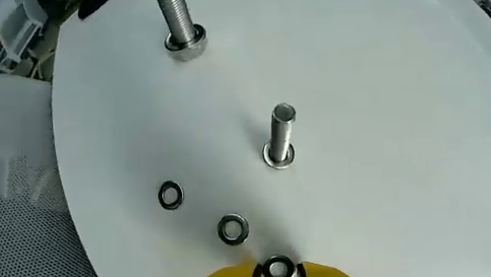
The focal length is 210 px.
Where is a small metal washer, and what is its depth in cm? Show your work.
Location: (232, 240)
Endpoints: (233, 214), (233, 245)
Span in pixels = 245 - 214 = 31 px
Physical span ≈ 1.9 cm
Depth = focal length · physical span / span in pixels = 210 · 1.9 / 31 = 12.9 cm
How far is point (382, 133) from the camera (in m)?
0.145
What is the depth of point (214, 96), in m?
0.149
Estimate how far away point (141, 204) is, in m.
0.129
